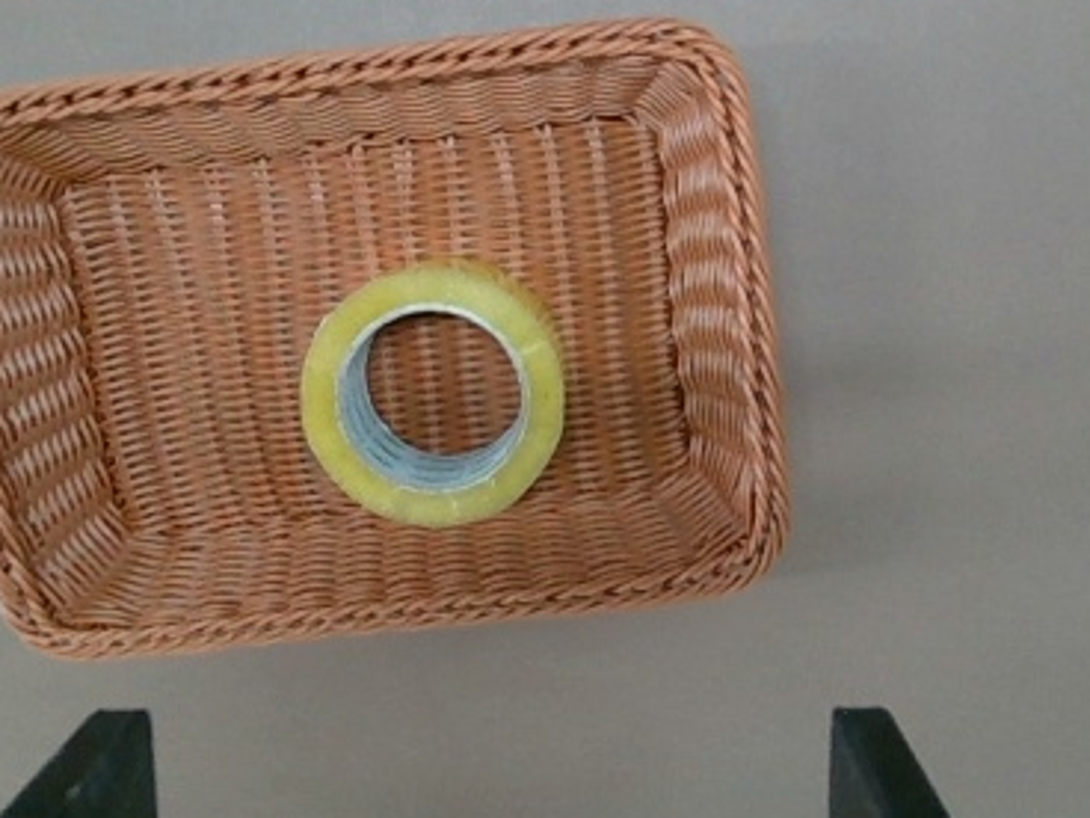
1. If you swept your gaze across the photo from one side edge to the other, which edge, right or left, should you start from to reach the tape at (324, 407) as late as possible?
Right.
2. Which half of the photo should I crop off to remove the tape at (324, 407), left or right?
Left.
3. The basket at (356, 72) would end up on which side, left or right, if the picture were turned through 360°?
Left.
